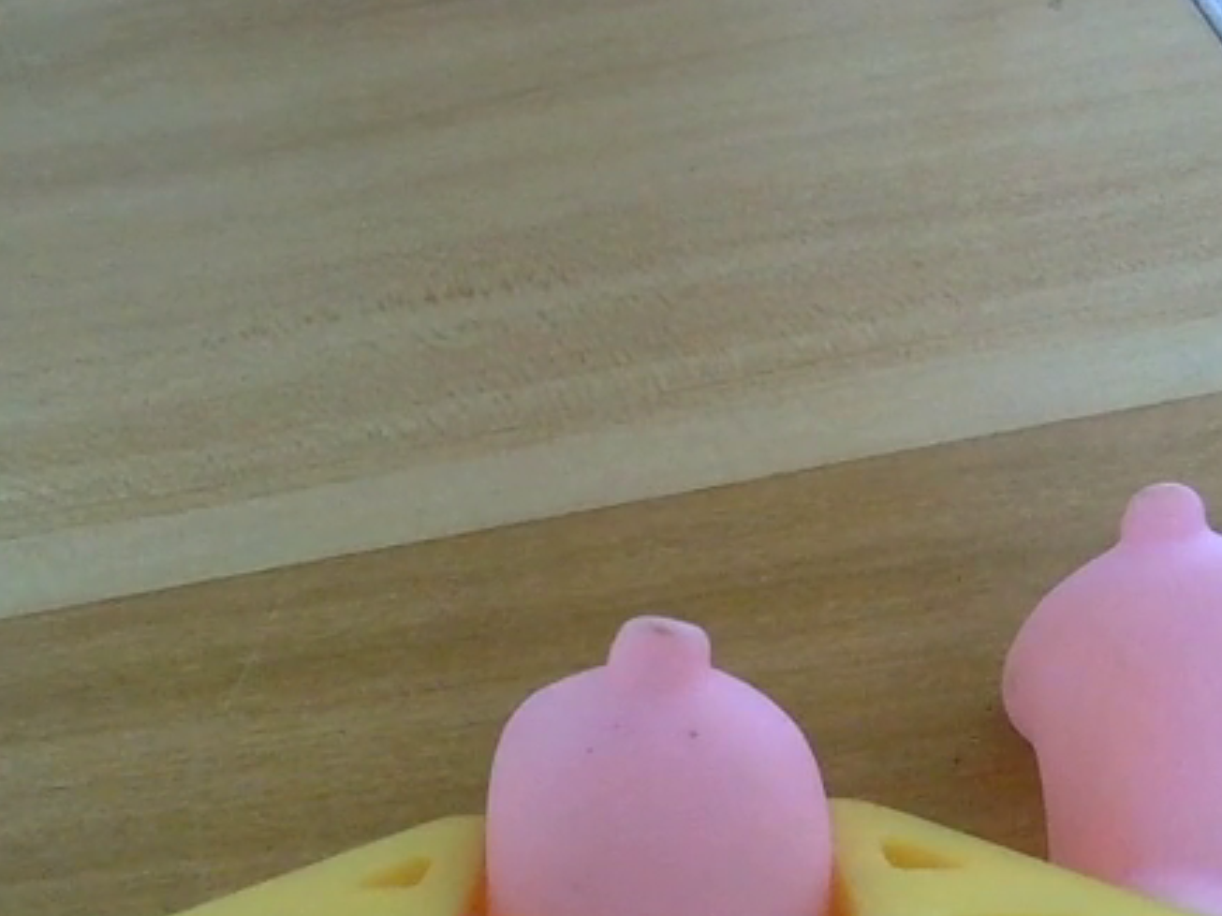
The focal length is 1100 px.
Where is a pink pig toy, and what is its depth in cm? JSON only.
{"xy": [658, 819], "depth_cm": 7.4}
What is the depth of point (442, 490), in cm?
12.6
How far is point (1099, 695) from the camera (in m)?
0.092
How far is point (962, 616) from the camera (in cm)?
11.5
